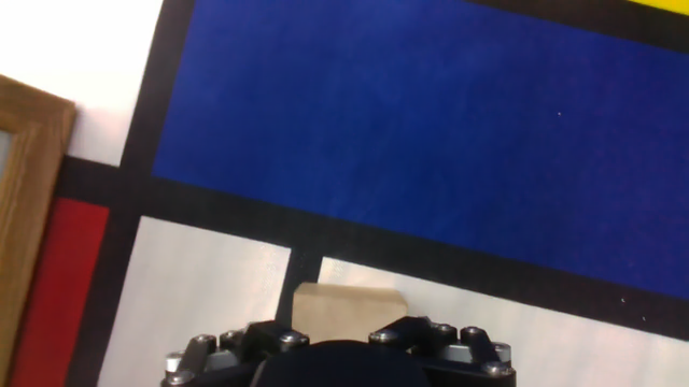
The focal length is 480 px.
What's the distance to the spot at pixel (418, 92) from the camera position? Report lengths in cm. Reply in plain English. From where the picture was taken, the spot at pixel (418, 92) is about 31.9 cm away.
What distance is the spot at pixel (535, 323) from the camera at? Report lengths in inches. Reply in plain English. The distance between the lens and the spot at pixel (535, 323) is 12.1 in.
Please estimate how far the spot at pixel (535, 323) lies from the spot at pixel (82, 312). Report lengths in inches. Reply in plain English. The distance separating the spot at pixel (535, 323) and the spot at pixel (82, 312) is roughly 11.2 in.
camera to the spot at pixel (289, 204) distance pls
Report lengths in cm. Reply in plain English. Looking through the camera, the spot at pixel (289, 204) is about 31.2 cm away.
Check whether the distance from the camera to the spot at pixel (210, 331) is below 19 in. yes
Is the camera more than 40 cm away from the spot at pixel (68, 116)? no
